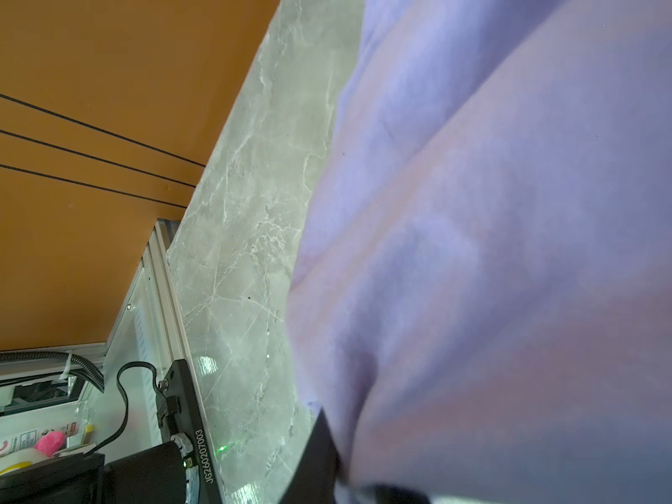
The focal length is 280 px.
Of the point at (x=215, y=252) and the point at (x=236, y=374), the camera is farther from the point at (x=215, y=252).
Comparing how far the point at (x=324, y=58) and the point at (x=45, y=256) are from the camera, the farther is the point at (x=45, y=256).
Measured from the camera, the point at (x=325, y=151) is 21.3 cm away.
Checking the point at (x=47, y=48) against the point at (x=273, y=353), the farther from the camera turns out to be the point at (x=47, y=48).
